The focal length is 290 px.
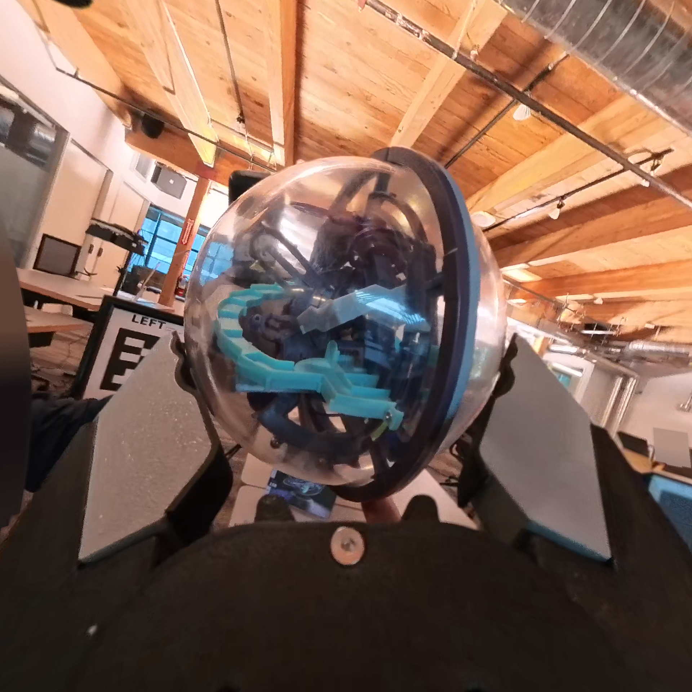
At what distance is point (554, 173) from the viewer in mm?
2458

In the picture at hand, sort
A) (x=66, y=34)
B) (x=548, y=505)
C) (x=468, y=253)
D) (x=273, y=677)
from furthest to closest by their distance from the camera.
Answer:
(x=66, y=34) > (x=468, y=253) > (x=548, y=505) > (x=273, y=677)

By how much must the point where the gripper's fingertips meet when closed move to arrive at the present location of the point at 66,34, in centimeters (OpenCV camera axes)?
(-308.3, -342.3, 304.6)

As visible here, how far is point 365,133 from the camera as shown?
3358 millimetres

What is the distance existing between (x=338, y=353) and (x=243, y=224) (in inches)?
2.62

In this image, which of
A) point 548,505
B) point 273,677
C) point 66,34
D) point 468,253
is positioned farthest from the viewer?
point 66,34

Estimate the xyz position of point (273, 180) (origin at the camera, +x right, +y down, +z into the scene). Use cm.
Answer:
(-3.0, -6.9, 12.1)

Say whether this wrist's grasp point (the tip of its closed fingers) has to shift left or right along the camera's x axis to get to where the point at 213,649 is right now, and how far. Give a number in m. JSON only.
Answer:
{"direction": "left", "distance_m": 0.017}

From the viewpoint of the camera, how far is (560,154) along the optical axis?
8.096ft

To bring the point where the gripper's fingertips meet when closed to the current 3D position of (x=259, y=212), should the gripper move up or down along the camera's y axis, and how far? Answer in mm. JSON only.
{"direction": "up", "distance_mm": 40}

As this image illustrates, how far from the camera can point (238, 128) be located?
161.63 inches

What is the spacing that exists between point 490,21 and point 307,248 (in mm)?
2433

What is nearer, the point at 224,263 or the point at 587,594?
the point at 587,594

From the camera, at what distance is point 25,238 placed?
3641mm

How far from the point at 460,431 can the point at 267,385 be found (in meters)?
0.071

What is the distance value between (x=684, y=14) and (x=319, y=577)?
213.9 centimetres

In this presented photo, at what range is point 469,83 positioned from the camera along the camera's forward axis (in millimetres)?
2372

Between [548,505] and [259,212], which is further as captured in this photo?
[259,212]

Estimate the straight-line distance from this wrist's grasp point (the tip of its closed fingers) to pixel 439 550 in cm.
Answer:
11.6

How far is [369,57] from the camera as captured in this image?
245.3 cm

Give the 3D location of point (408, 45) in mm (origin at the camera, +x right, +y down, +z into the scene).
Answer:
(487, -2339, 2263)

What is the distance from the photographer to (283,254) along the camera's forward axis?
0.111 meters

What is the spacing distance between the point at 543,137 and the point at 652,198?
1.293 metres

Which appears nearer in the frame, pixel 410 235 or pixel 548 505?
pixel 548 505

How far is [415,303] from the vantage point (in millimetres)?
95

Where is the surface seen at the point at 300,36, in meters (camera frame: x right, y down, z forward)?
(-0.387, -2.650, 2.487)

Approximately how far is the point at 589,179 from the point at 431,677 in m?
4.088
